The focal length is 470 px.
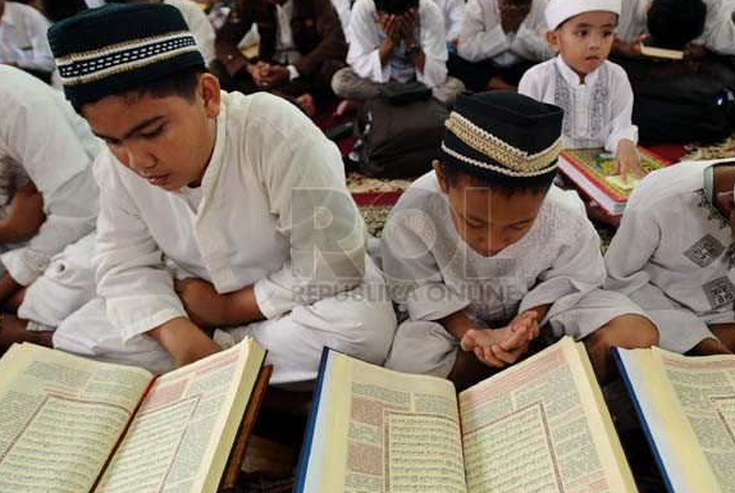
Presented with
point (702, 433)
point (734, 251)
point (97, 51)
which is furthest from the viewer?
point (734, 251)

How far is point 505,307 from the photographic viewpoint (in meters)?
1.32

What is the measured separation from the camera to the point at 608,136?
219 cm

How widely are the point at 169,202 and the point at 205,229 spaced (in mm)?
130

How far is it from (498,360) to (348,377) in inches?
13.7

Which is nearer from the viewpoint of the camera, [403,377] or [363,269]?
[403,377]

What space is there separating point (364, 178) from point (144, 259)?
1441mm

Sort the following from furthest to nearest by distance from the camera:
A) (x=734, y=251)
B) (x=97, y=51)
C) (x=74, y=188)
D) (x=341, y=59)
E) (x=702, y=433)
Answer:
(x=341, y=59) → (x=74, y=188) → (x=734, y=251) → (x=97, y=51) → (x=702, y=433)

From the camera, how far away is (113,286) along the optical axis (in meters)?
1.34

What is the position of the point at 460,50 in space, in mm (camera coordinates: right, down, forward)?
(697, -1449, 3455)

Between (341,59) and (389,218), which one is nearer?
(389,218)

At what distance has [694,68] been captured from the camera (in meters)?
2.69

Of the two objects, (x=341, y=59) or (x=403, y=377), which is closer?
(x=403, y=377)

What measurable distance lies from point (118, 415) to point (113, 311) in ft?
1.32

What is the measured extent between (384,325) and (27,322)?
111cm

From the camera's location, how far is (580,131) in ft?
7.23

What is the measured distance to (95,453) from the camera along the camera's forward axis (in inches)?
35.5

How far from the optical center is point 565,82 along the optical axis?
2143 millimetres

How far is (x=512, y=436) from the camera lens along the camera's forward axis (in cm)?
83

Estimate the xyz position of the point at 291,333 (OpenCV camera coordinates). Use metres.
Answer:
(-0.19, 0.23, 1.26)

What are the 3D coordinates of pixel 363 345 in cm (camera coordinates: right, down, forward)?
(-1, 25, 123)

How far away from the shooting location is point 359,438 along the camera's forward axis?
829 mm

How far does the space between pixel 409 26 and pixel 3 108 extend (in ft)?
7.57
